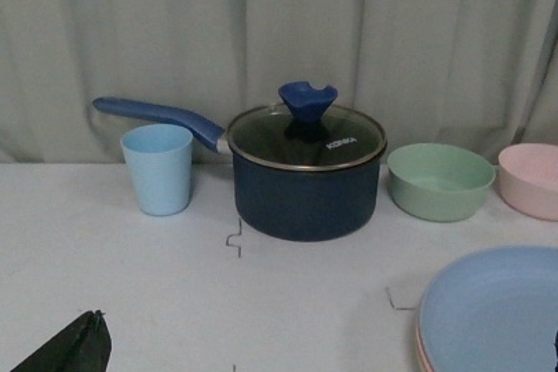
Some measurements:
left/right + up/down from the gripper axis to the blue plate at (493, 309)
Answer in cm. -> right: 17.8, then down: 23.8
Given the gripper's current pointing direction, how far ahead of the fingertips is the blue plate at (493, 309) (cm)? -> 27.4
